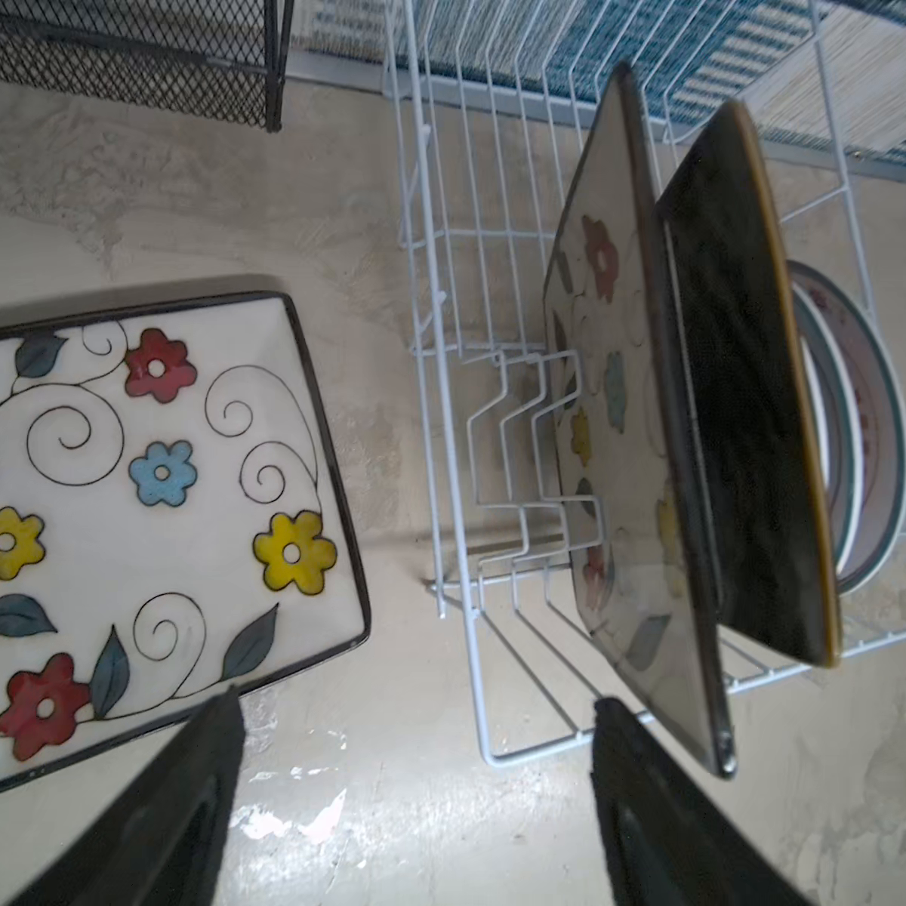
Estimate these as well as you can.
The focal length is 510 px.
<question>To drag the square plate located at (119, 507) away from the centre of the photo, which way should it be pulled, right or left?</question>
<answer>left</answer>
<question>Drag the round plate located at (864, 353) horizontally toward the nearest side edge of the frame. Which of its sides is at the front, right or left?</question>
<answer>right</answer>
